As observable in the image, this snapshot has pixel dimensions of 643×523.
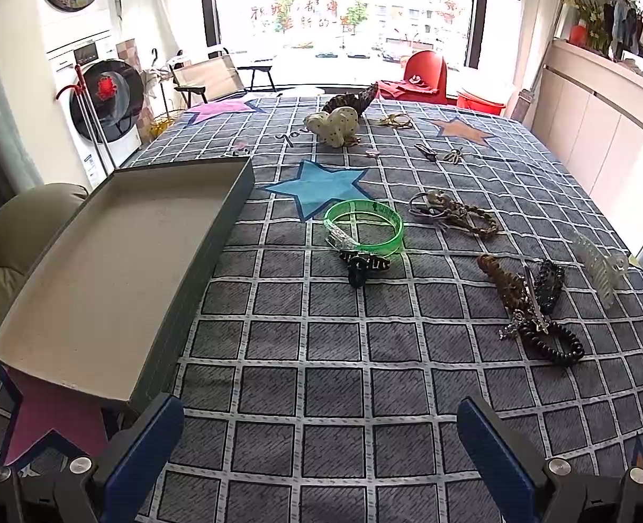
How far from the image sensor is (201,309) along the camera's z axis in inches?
9.71

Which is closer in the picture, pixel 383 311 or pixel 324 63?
pixel 383 311

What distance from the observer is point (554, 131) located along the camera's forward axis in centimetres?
156.9

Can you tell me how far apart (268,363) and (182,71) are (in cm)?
181.9

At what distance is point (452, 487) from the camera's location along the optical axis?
147 mm

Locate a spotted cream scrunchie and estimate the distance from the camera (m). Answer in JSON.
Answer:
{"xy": [334, 125], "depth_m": 0.431}

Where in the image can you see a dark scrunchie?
(358, 95)

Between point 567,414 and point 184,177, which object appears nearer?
point 567,414

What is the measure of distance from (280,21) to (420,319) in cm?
227.9

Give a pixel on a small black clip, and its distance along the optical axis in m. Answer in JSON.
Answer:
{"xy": [364, 263], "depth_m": 0.262}

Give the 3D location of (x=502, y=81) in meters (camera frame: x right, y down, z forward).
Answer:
(1.157, -1.206, 1.657)

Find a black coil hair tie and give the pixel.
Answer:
[555, 343]

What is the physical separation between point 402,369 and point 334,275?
0.098m

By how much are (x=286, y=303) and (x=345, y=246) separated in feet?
0.237

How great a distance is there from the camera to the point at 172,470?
0.508 feet

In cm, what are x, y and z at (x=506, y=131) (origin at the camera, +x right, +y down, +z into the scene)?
(38.0, -28.2, 56.6)

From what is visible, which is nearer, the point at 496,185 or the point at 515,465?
the point at 515,465

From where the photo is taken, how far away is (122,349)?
0.216 metres

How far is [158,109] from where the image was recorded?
1878 mm

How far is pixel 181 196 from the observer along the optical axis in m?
0.360

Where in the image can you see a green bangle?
(364, 223)

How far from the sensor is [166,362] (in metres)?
0.196

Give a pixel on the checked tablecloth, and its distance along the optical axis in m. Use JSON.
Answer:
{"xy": [315, 364], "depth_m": 0.212}
